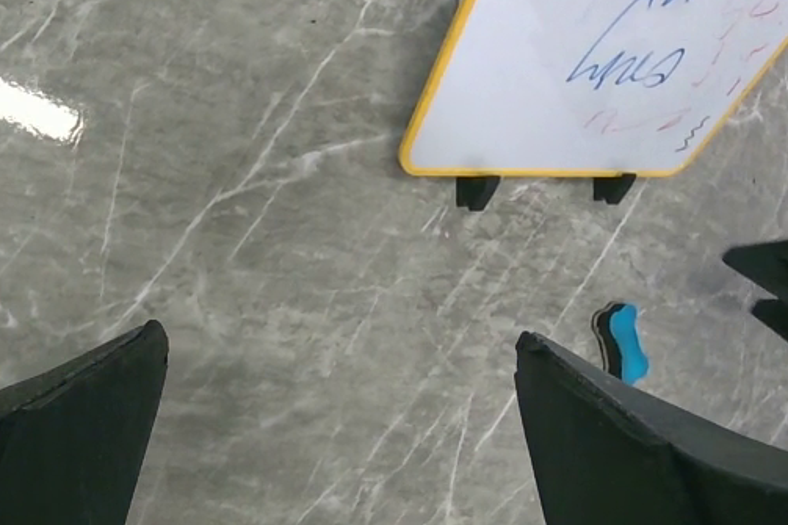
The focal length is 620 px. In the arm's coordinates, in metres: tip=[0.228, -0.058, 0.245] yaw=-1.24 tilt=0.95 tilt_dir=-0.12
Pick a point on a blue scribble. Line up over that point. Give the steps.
Blue scribble: at (627, 68)
Spot straight below the gripper: (142, 276)
Offset right in the image ≈ 0.297 m
Offset up in the image ≈ 0.140 m
Image right, in the arm's axes = (cos(yaw), sin(yaw)) = (cos(-1.24), sin(-1.24)) = (0.325, -0.946)
Image up, in the arm's axes = (-sin(yaw), cos(yaw)) = (0.946, 0.325)
Move = offset right * image right + offset up * image up = 0.297 * (0.325, -0.946) + 0.140 * (0.946, 0.325) = (0.229, -0.235) m
New position = tip + move = (0.228, -0.058) + (0.229, -0.235) = (0.457, -0.293) m
Length of the move = sqrt(0.229^2 + (-0.235)^2) = 0.328 m
Lined up before moving (within 0.02 m)? 0.328 >= 0.02, so no
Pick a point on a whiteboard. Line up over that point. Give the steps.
Whiteboard: at (624, 13)
Spot straight below the gripper: (142, 276)
Offset right in the image ≈ 0.264 m
Offset up in the image ≈ 0.164 m
Image right, in the arm's axes = (cos(yaw), sin(yaw)) = (cos(-1.24), sin(-1.24)) = (0.325, -0.946)
Image up, in the arm's axes = (-sin(yaw), cos(yaw)) = (0.946, 0.325)
Move = offset right * image right + offset up * image up = 0.264 * (0.325, -0.946) + 0.164 * (0.946, 0.325) = (0.241, -0.196) m
New position = tip + move = (0.228, -0.058) + (0.241, -0.196) = (0.469, -0.254) m
Length of the move = sqrt(0.241^2 + (-0.196)^2) = 0.311 m
Lined up before moving (within 0.02 m)? 0.311 >= 0.02, so no
